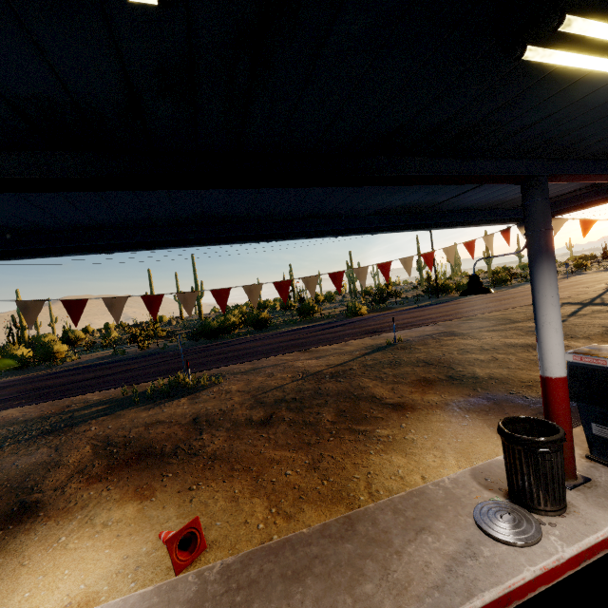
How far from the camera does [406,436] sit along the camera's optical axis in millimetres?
5824

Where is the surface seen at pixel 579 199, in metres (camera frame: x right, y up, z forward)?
(5.53, 2.09, 6.11)

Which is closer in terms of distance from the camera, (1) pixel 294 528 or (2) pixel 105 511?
(1) pixel 294 528

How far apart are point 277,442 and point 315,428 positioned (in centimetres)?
87

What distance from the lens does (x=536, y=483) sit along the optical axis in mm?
3418

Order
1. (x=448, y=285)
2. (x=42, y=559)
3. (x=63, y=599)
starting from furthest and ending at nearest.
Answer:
(x=448, y=285), (x=42, y=559), (x=63, y=599)

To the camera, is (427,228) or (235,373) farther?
(235,373)

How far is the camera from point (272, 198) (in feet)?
12.9

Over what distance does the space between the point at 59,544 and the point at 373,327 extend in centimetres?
1550

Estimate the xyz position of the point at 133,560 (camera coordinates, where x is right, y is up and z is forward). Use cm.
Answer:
(-211, -317, 377)

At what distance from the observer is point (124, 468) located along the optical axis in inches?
230

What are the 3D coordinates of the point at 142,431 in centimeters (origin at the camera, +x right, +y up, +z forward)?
(-393, -310, 738)

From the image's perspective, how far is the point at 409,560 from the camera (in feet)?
10.1

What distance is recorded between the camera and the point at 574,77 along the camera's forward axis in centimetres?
215

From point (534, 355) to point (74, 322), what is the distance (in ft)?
38.0

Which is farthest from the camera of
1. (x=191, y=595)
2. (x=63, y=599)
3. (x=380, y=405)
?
(x=380, y=405)

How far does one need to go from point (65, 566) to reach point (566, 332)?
14888 millimetres

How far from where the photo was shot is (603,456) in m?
4.15

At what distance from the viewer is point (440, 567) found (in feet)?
9.78

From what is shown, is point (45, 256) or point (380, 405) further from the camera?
point (380, 405)

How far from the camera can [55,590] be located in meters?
3.47

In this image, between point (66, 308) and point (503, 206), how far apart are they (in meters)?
8.09

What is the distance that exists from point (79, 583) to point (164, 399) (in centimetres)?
640
